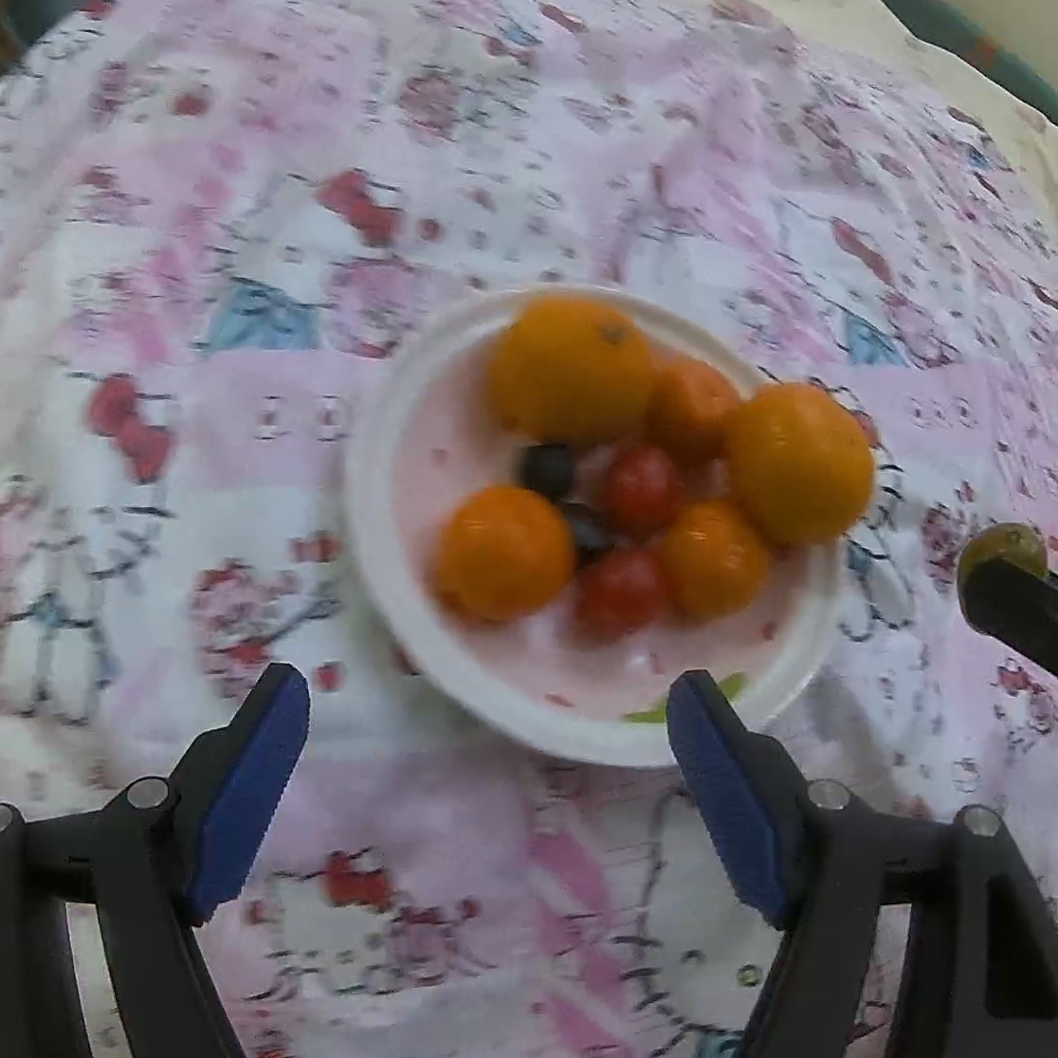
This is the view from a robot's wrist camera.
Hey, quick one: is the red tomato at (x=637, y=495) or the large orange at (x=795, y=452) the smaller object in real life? the red tomato
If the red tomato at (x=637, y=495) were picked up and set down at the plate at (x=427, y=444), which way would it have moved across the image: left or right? left
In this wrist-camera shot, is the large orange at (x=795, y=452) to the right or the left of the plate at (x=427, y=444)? right
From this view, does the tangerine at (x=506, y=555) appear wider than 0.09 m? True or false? false
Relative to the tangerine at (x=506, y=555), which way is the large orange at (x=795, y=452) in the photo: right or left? right
